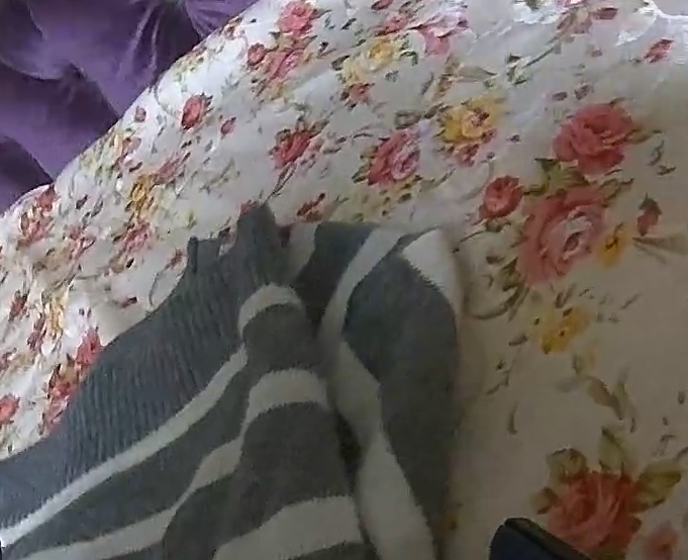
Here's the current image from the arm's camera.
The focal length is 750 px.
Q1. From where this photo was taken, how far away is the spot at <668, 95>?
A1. Around 190 millimeters

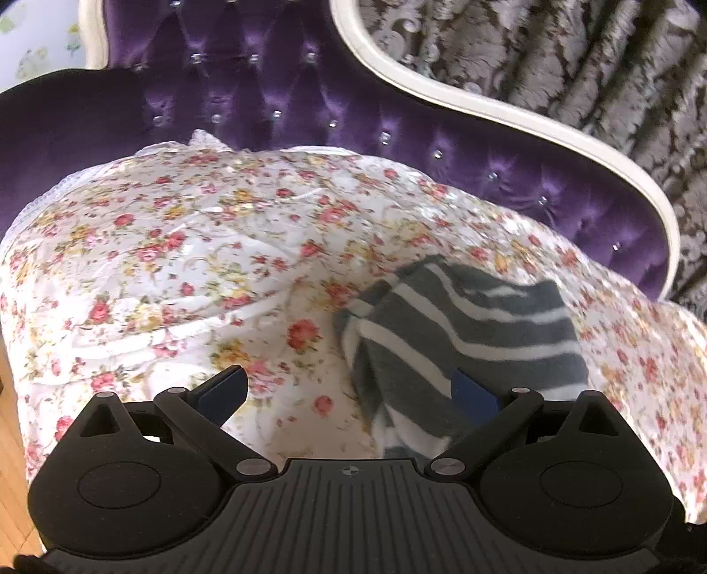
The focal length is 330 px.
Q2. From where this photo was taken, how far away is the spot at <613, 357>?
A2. Around 313 millimeters

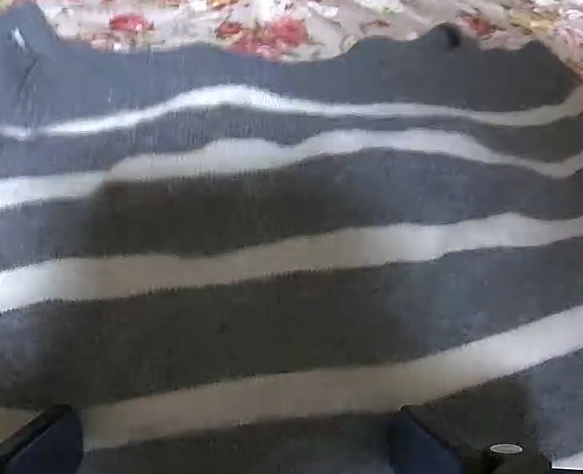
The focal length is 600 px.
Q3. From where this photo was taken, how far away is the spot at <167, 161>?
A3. Around 190 millimeters

